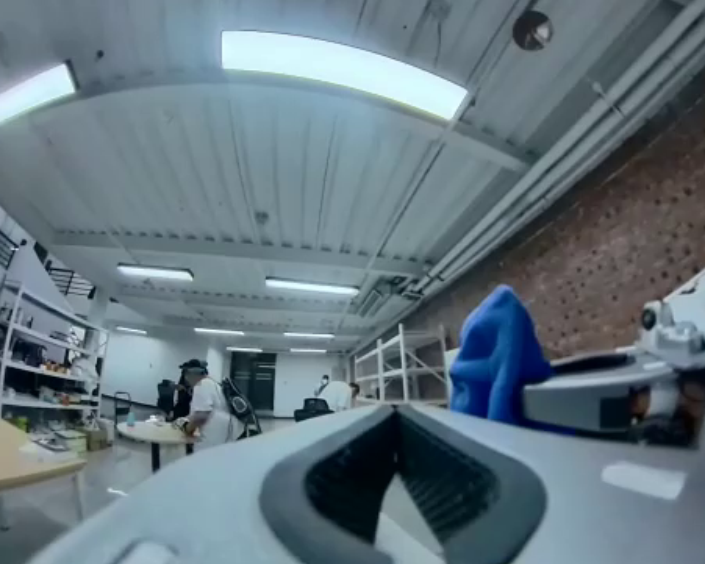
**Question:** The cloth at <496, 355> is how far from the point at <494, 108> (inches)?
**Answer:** 69.3in.

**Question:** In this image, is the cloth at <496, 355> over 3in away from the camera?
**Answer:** Yes.

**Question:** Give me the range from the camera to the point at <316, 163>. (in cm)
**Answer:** 170.3cm.

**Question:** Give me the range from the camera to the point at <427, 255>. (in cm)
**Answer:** 289.4cm.

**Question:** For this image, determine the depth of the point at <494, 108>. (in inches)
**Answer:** 45.6in.

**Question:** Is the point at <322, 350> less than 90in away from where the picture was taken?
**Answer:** No.

